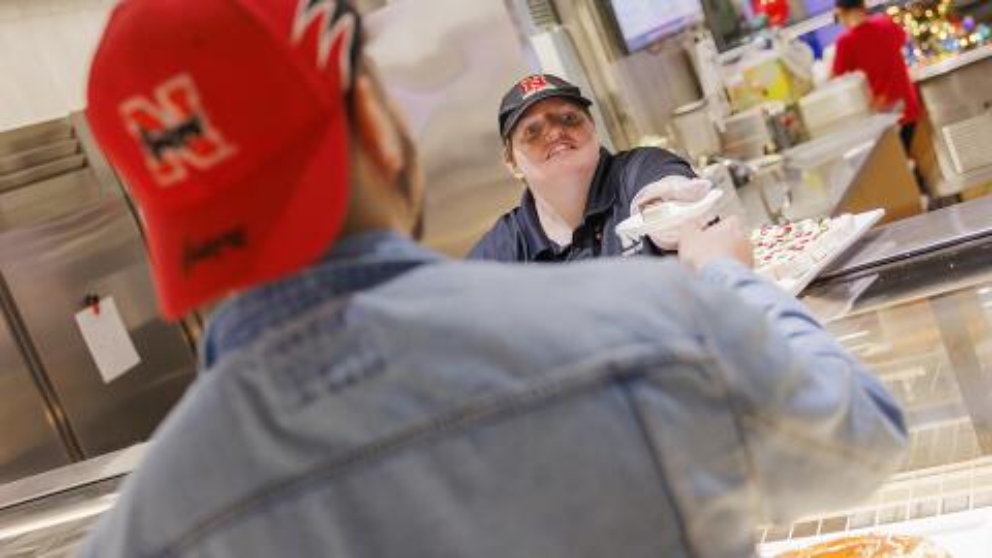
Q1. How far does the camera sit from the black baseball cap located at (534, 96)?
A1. 3.56 m

